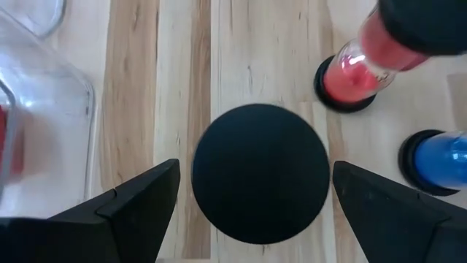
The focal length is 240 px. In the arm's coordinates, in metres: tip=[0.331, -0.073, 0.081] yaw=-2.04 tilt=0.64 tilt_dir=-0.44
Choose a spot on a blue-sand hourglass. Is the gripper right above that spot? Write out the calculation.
Blue-sand hourglass: pixel (438, 156)
Spot straight below the gripper: (257, 174)
Offset right in the image ≈ 0.117 m
Offset up in the image ≈ 0.015 m
Image right, in the arm's axes = (cos(yaw), sin(yaw)) = (cos(-2.04), sin(-2.04)) = (-0.452, -0.892)
Image up, in the arm's axes = (-sin(yaw), cos(yaw)) = (0.892, -0.452)
Move = offset right * image right + offset up * image up = 0.117 * (-0.452, -0.892) + 0.015 * (0.892, -0.452) = (-0.040, -0.111) m
Goal = tip + move = (0.331, -0.073) + (-0.040, -0.111) = (0.291, -0.184) m
Distance to move = sqrt((-0.040)^2 + (-0.111)^2) = 0.118 m
Lined up (within 0.02 m)? 0.118 >= 0.02, so no
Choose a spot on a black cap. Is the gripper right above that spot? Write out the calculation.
Black cap: pixel (260, 172)
Spot straight below the gripper: (257, 174)
Offset right in the image ≈ 0.000 m
Offset up in the image ≈ -0.004 m
Image right, in the arm's axes = (cos(yaw), sin(yaw)) = (cos(-2.04), sin(-2.04)) = (-0.452, -0.892)
Image up, in the arm's axes = (-sin(yaw), cos(yaw)) = (0.892, -0.452)
Move = offset right * image right + offset up * image up = 0.000 * (-0.452, -0.892) + (-0.004) * (0.892, -0.452) = (-0.004, 0.002) m
Goal = tip + move = (0.331, -0.073) + (-0.004, 0.002) = (0.327, -0.071) m
Distance to move = sqrt((-0.004)^2 + 0.002^2) = 0.004 m
Lined up (within 0.02 m)? 0.004 < 0.02, so yes
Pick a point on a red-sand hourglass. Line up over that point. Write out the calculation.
Red-sand hourglass: pixel (350, 73)
Spot straight below the gripper: (257, 174)
Offset right in the image ≈ 0.059 m
Offset up in the image ≈ 0.062 m
Image right, in the arm's axes = (cos(yaw), sin(yaw)) = (cos(-2.04), sin(-2.04)) = (-0.452, -0.892)
Image up, in the arm's axes = (-sin(yaw), cos(yaw)) = (0.892, -0.452)
Move = offset right * image right + offset up * image up = 0.059 * (-0.452, -0.892) + 0.062 * (0.892, -0.452) = (0.029, -0.081) m
Goal = tip + move = (0.331, -0.073) + (0.029, -0.081) = (0.360, -0.154) m
Distance to move = sqrt(0.029^2 + (-0.081)^2) = 0.086 m
Already lined up (within 0.02 m)? 0.086 >= 0.02, so no
